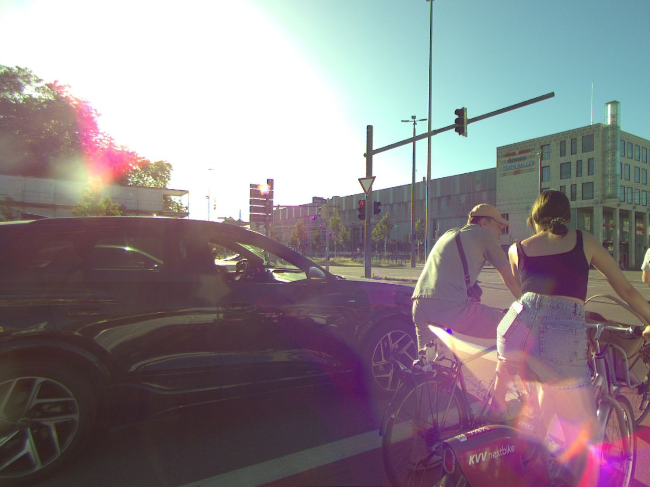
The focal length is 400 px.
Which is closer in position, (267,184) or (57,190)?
(267,184)

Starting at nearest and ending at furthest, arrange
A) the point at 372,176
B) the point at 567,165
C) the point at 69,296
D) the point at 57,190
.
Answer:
the point at 69,296
the point at 372,176
the point at 57,190
the point at 567,165

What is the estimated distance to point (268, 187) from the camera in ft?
111

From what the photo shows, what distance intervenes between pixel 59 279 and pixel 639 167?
8354 centimetres

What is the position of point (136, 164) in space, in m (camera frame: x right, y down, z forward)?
(-31.46, -12.77, 69.21)

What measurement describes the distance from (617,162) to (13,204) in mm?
79995

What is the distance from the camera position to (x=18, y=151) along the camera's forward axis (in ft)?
152

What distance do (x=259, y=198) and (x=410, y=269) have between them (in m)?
31.7

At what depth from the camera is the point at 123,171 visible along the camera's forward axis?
2636 inches

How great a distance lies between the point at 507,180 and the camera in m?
70.3

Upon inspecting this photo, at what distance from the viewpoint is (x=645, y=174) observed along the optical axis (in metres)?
65.8

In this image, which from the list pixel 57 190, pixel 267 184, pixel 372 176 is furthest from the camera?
pixel 57 190

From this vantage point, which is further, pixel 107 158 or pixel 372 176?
pixel 107 158

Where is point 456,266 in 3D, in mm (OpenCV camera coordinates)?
(828, 136, 2471)

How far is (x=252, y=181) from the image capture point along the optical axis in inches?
1307

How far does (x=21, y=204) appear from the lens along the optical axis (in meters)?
41.0

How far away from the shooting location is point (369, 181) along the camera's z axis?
16.1 metres

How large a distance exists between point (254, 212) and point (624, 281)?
3234cm

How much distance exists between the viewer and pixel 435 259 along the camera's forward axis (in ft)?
8.26

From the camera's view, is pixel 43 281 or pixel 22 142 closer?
pixel 43 281

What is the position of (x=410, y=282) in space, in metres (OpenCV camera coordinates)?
(0.58, 0.25, 2.65)

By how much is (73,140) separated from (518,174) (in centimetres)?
6637

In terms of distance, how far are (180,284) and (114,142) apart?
5739 centimetres
